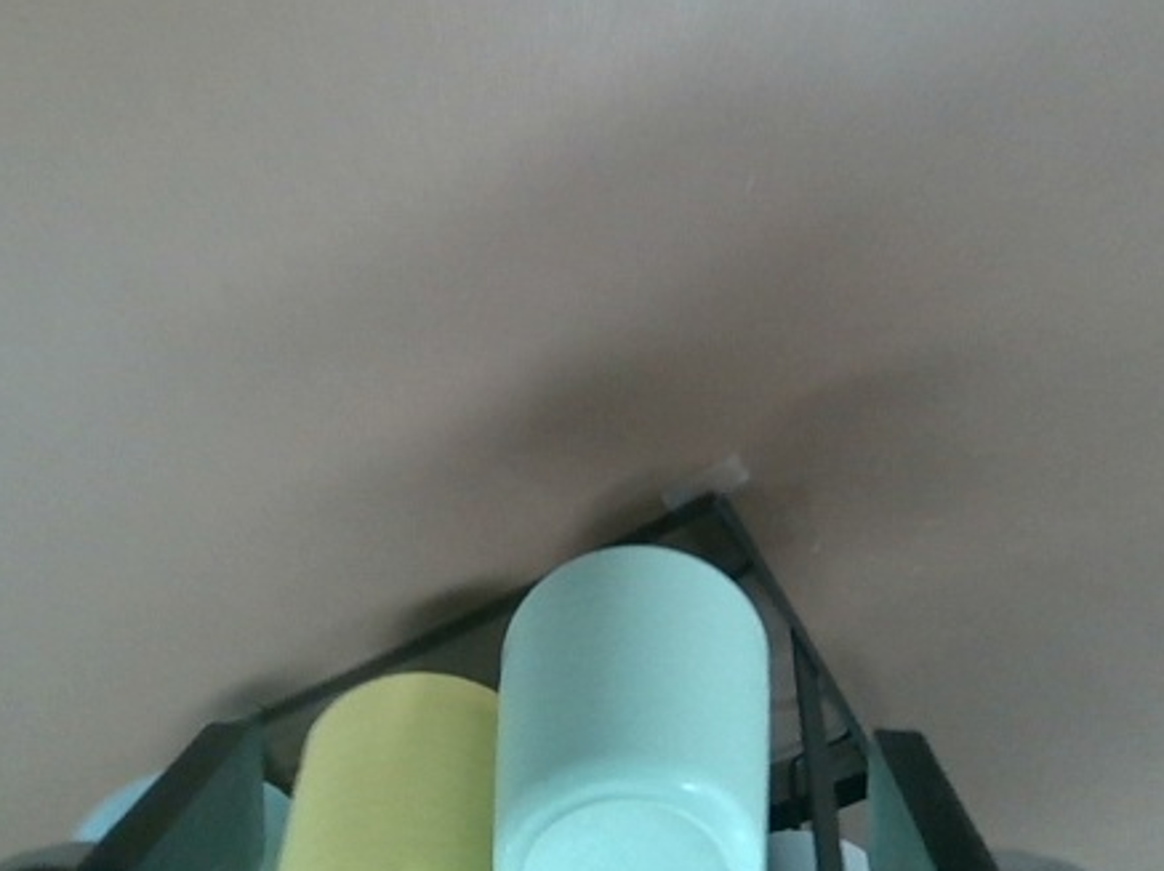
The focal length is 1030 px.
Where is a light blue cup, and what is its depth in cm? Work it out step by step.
Location: (632, 659)
Edge pixels: (496, 764), (765, 764)
Apparent span = 765 - 496 = 269 px
Actual span ≈ 5.8 cm
Distance from the camera = focal length * actual span / apparent span = 1030 * 5.8 / 269 = 22.2 cm
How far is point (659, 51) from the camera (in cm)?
31.6
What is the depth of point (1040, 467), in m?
0.35
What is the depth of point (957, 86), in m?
0.31
